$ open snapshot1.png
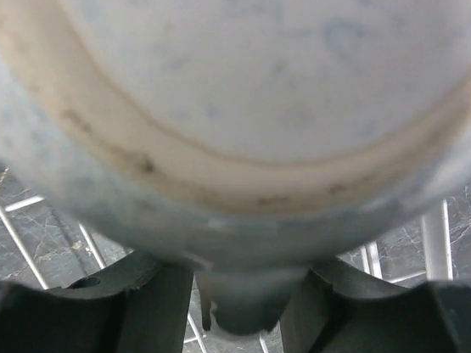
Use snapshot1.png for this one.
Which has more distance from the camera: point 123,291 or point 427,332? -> point 123,291
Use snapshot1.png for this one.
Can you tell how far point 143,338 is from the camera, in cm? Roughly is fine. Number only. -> 7
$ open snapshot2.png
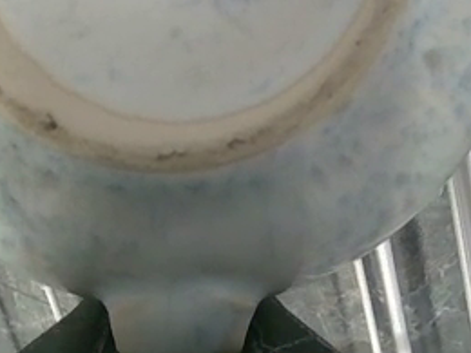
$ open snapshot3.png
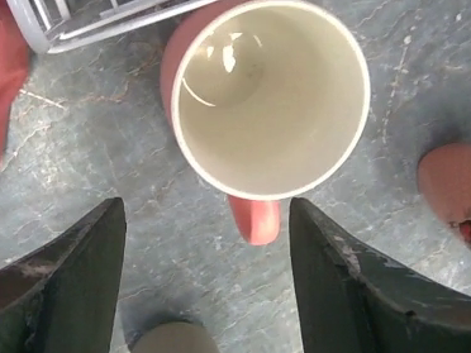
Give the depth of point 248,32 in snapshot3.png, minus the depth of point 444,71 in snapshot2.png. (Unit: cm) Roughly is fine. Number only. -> 20
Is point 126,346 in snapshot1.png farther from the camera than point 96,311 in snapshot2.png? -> nope
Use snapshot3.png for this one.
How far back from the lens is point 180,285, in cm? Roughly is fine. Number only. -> 34
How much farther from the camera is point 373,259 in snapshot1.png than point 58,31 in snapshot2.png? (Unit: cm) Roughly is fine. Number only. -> 11
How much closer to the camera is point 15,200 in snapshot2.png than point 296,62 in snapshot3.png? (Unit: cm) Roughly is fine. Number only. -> 16
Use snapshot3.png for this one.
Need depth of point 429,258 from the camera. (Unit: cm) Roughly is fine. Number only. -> 38
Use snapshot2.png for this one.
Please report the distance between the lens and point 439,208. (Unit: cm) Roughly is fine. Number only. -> 23
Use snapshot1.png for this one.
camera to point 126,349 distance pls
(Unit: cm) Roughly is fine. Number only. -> 6
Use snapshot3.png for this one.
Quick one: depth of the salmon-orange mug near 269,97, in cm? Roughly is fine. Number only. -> 27
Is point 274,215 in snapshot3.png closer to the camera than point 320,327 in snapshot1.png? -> nope
